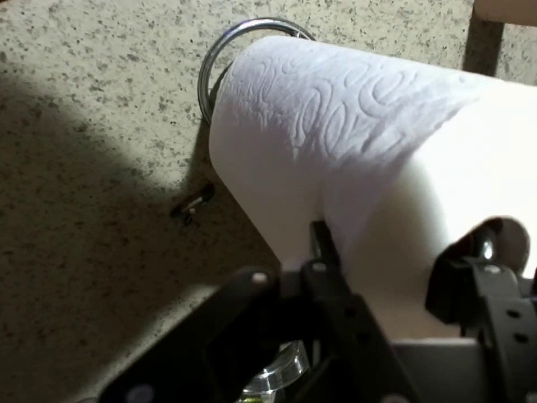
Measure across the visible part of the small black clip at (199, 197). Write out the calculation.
Actual size ≈ 5.3 cm
Edges: (180, 217), (213, 184)
Size in the image = √((213 - 180)² + (217 - 184)²) = 47 px
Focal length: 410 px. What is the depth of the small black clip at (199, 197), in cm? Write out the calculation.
Distance = focal length × actual size / size in the image = 410 × 5.3 / 47 = 46.2 cm
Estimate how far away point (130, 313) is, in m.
0.50
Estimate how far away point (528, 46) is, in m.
0.49
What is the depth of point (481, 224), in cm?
13.7
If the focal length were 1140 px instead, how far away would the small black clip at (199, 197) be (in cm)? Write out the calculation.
Distance = focal length × actual size / size in the image = 1140 × 5.3 / 47 = 128.6 cm
